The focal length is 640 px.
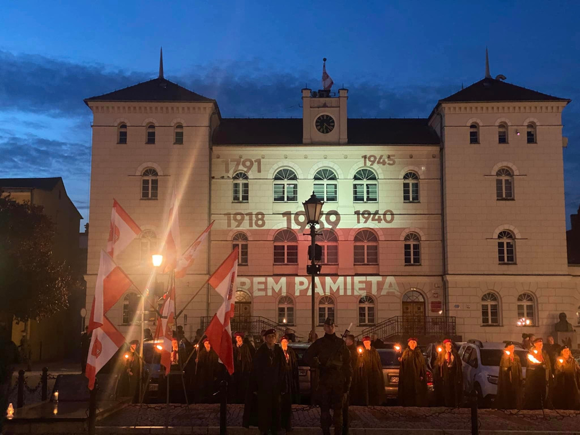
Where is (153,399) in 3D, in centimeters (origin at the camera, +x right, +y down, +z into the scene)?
(-336, 446, 1577)

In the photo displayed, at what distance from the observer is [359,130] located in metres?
36.3

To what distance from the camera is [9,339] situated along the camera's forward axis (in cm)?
782

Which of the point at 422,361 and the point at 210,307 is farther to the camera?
the point at 210,307

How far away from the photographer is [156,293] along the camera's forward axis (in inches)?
774

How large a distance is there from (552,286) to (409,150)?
9.98m

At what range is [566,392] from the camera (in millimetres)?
15078

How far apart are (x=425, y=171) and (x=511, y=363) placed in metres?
19.9

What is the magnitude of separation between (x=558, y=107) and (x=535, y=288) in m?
9.54

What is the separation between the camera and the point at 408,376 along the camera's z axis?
15516mm

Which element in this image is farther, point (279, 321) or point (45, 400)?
point (279, 321)

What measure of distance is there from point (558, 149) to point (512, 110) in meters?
3.16

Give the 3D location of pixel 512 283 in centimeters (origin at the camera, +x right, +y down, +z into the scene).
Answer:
(1130, 335, 3262)

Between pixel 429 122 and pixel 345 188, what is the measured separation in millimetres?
7191

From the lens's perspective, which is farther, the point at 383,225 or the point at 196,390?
the point at 383,225

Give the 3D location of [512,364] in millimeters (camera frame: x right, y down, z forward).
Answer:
(5201, 3439, 15023)

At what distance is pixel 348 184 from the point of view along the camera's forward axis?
33.7m

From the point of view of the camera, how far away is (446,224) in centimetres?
3303

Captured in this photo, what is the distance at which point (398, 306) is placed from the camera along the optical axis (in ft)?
108

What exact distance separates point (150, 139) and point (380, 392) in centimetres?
2257

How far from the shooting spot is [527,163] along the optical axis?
33.4 m
